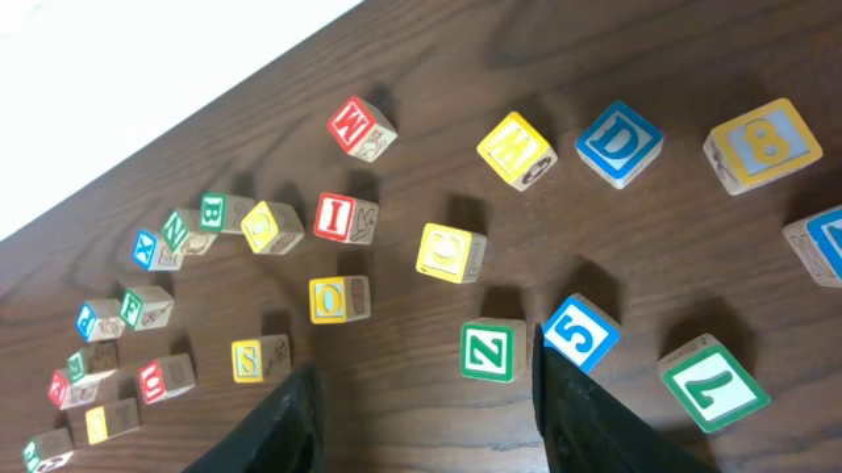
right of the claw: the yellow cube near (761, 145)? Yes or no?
Yes
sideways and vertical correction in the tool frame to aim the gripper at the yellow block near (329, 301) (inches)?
Move 2.3 inches left and 3.5 inches down.
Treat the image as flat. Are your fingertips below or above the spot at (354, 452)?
In the image, the fingertips are above the spot at (354, 452).
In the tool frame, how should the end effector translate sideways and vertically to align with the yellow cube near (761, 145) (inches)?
Go 5.9 inches right and 1.2 inches up.
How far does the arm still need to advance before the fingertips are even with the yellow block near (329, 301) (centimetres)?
It's 16.8 centimetres.
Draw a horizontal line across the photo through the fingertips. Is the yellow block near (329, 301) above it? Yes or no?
Yes.
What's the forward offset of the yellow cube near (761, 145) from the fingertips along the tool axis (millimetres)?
I'd say 113 millimetres.
